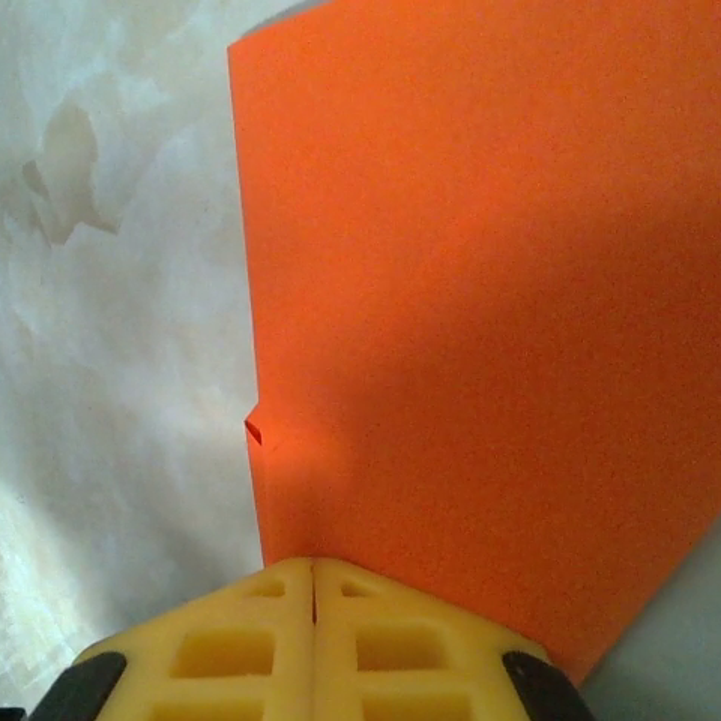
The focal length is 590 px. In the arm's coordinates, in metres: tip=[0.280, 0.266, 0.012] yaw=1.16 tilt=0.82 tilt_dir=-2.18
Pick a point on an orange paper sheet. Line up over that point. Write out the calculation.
Orange paper sheet: at (515, 206)
Where the gripper would land: (323, 583)
Offset right in the picture ~ 0.026 m
Offset up in the picture ~ 0.060 m
Picture right, in the arm's axes = (cos(yaw), sin(yaw)) = (cos(1.16), sin(1.16)) = (0.399, 0.917)
Picture up, in the arm's axes = (-sin(yaw), cos(yaw)) = (-0.917, 0.399)
Move = offset right * picture right + offset up * picture up = 0.026 * (0.399, 0.917) + 0.060 * (-0.917, 0.399) = (-0.045, 0.048) m
New position = tip + move = (0.280, 0.266) + (-0.045, 0.048) = (0.235, 0.314) m
Length of the move = sqrt((-0.045)**2 + 0.048**2) = 0.066 m
Lined up before moving (within 0.02 m)? 0.066 >= 0.02, so no
